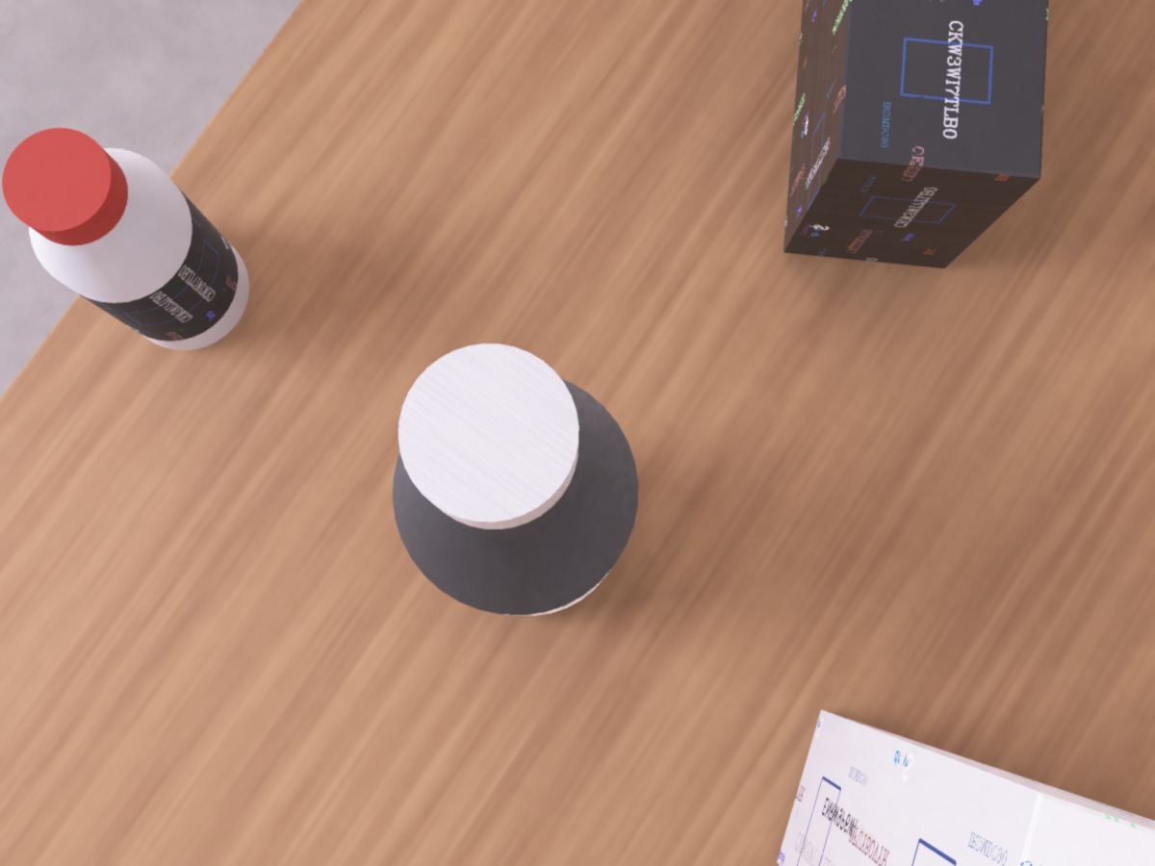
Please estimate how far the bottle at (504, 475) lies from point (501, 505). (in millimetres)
5
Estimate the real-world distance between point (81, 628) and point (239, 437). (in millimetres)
86
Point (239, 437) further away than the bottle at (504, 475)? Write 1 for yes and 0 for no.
1
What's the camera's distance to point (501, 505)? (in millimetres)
195
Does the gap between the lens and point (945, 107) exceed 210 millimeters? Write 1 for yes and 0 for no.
1
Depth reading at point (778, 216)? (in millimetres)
444
